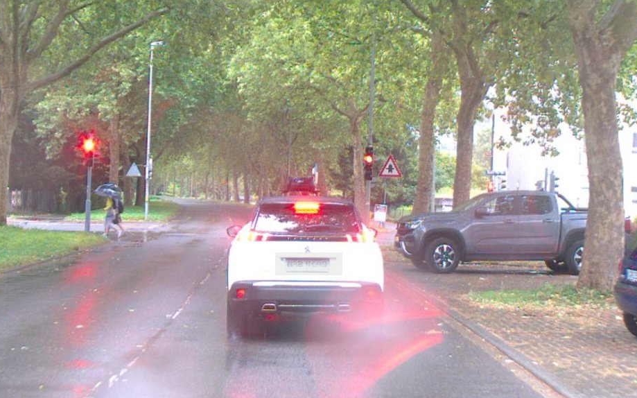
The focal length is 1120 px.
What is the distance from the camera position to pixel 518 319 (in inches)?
575

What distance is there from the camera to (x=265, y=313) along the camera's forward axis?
1203cm

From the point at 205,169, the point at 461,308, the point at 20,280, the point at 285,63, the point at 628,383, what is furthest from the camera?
the point at 285,63

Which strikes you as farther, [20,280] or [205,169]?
[20,280]

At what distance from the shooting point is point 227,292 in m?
11.9

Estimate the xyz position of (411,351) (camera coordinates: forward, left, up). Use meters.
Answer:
(11.90, -0.99, -1.55)

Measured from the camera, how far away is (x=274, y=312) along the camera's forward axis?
1203cm

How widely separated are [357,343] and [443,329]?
6.62ft

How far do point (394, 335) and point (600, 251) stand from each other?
6219 mm

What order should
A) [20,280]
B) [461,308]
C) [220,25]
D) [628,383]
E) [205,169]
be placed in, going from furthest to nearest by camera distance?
[220,25]
[20,280]
[461,308]
[205,169]
[628,383]

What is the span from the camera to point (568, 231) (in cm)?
2511

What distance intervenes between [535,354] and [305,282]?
2510mm

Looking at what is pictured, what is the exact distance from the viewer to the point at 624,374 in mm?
10070

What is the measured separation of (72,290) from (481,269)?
11.4 meters

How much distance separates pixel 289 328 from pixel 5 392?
3860 mm

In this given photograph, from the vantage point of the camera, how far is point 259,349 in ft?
39.0

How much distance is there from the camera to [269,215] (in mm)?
12004

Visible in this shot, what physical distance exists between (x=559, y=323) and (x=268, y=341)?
4219 millimetres

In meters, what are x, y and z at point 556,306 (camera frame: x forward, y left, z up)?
(16.37, -3.49, -1.50)

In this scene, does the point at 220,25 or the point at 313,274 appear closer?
the point at 313,274

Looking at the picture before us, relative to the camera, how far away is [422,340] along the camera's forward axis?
40.9 feet

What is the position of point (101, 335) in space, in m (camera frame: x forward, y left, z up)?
(12.47, 2.41, -1.45)

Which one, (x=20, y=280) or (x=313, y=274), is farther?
(x=20, y=280)
